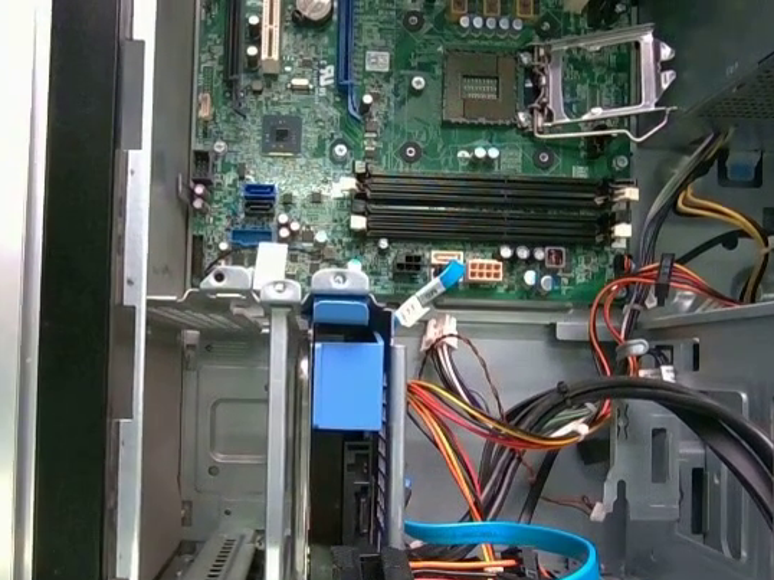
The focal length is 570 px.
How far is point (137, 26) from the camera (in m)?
0.163
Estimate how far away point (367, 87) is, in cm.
31.8
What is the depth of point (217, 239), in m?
0.313
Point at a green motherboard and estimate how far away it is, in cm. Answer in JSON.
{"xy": [435, 85], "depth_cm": 31.9}
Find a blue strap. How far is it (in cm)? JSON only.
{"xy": [553, 540], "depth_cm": 19.3}
